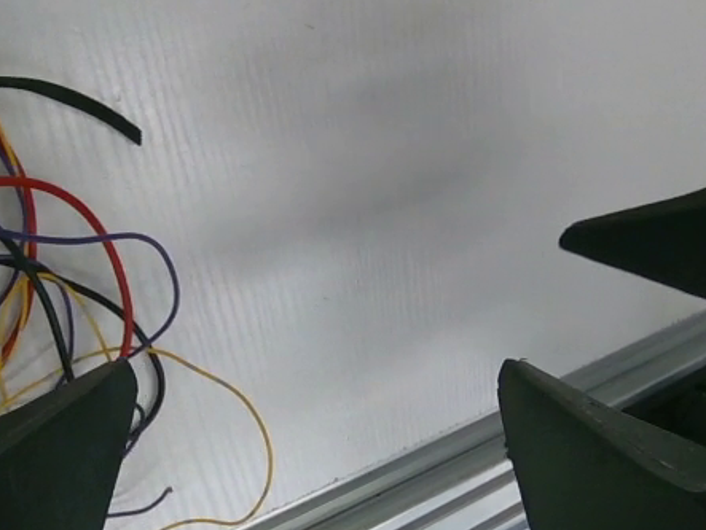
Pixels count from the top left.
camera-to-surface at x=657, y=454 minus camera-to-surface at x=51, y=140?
-14.0 centimeters.
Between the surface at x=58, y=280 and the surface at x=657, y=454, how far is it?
21.8 centimeters.
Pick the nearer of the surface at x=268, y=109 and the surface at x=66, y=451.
The surface at x=66, y=451.
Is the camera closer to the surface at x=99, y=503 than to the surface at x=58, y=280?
Yes.
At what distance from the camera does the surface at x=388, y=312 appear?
32.5 centimeters.
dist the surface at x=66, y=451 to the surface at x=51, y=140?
15.9 centimeters.
